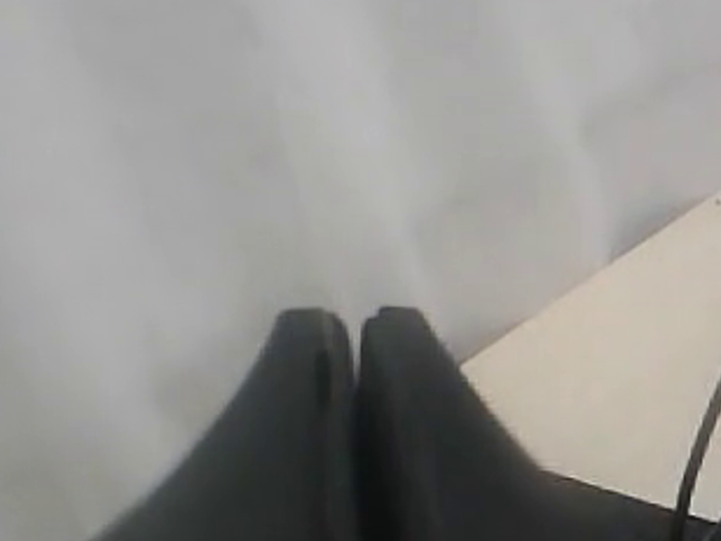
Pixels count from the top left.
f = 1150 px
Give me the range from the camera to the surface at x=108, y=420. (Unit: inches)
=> about 28.6 in
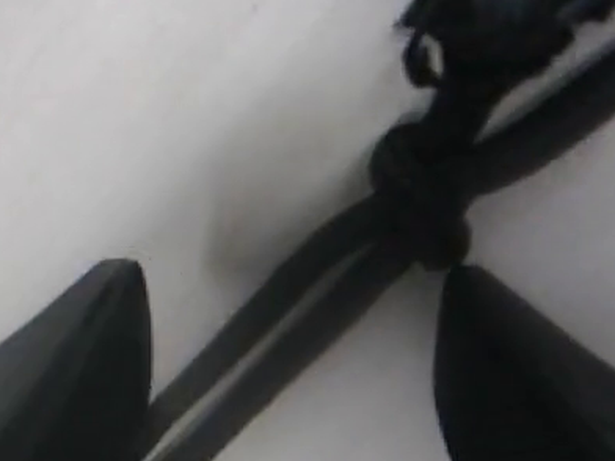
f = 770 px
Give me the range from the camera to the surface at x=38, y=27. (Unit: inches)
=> about 6.0 in
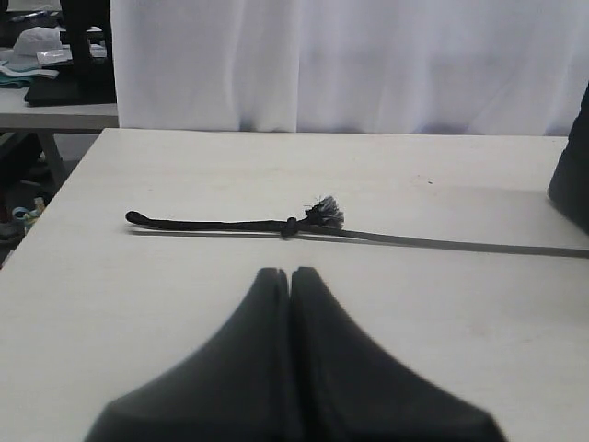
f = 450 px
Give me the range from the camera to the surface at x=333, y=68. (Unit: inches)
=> about 25.4 in
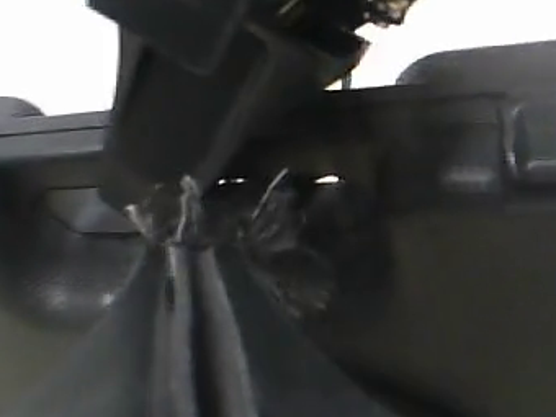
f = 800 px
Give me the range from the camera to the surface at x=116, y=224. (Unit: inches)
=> about 9.2 in
